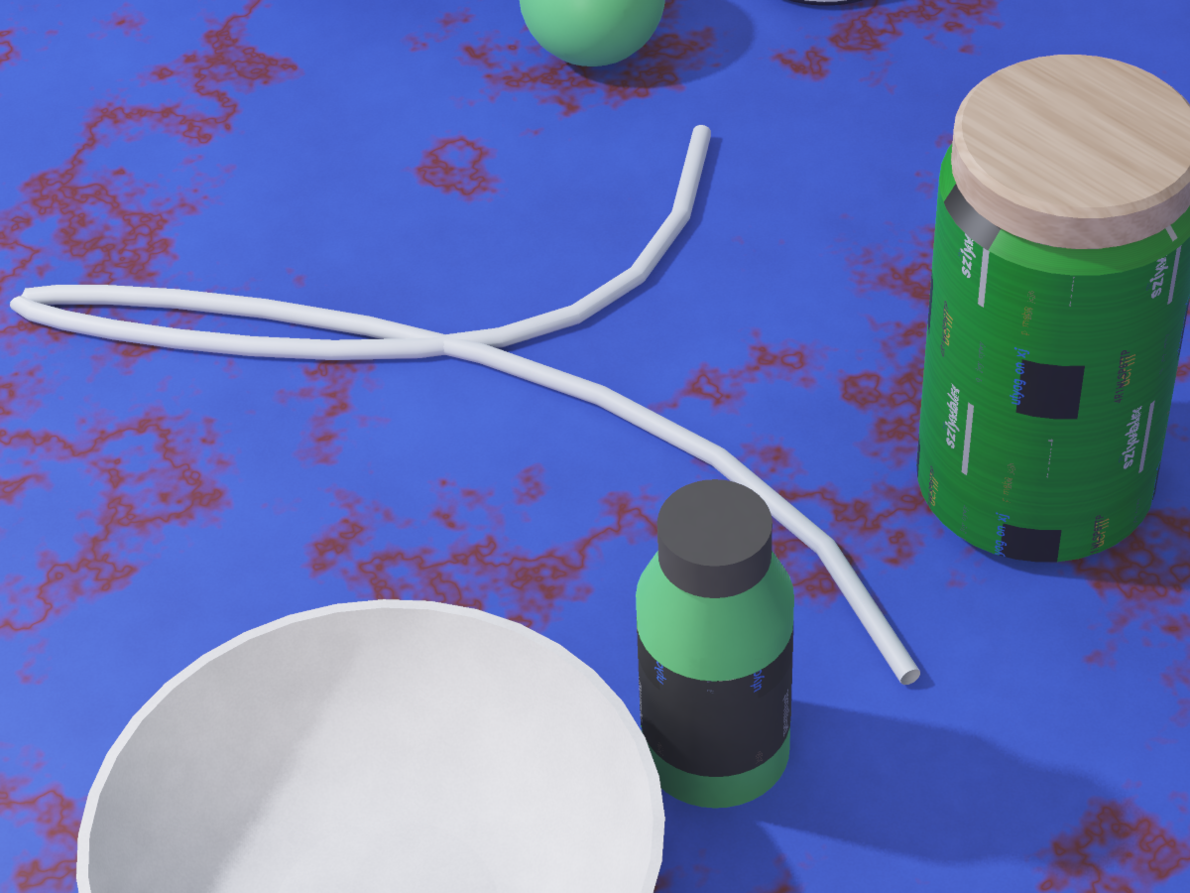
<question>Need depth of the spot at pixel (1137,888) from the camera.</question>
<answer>The camera is 72.9cm from the spot at pixel (1137,888).</answer>
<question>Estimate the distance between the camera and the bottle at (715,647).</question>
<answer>That's 70.1cm.</answer>
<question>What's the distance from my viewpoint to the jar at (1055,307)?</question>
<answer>I'd estimate 72.4cm.</answer>
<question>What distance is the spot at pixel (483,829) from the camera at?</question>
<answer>74.4cm or so.</answer>
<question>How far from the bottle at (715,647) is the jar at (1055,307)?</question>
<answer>13.2cm</answer>
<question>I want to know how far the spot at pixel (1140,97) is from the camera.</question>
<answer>73.2cm or so.</answer>
